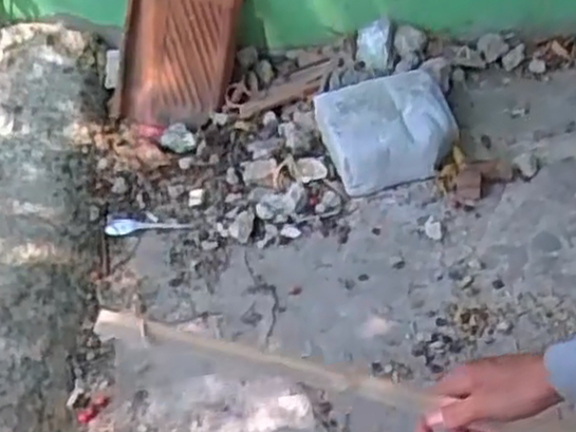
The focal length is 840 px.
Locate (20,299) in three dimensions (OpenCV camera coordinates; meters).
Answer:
(-0.408, 0.128, 1.320)

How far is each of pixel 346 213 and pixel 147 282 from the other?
0.359 meters

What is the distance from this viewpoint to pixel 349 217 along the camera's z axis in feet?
4.825

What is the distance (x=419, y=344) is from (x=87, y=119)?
2.665 feet

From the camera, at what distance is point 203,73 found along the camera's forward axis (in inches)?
64.83

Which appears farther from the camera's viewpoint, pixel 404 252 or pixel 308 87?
pixel 308 87

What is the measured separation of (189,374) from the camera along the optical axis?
4.056 ft

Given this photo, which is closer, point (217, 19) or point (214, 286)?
point (214, 286)

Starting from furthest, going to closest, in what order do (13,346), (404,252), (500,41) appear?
1. (500,41)
2. (404,252)
3. (13,346)

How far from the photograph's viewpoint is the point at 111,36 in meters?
1.824

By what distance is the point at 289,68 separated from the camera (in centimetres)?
177.1

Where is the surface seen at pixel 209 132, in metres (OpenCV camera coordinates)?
(-0.151, -0.162, 1.651)

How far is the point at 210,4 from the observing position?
1.611m

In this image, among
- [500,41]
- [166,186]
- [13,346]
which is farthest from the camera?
[500,41]

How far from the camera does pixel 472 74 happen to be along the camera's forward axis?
173.0 centimetres

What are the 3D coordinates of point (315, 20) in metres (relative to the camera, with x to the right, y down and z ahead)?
(0.058, -0.405, 1.750)

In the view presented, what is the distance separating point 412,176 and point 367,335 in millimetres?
360

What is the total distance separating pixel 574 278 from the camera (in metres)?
1.283

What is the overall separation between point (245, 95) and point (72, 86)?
339 mm

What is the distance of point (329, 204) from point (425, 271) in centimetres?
23.2

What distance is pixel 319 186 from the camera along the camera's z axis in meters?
1.516

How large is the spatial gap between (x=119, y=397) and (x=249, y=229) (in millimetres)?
369

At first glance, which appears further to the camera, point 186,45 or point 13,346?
point 186,45
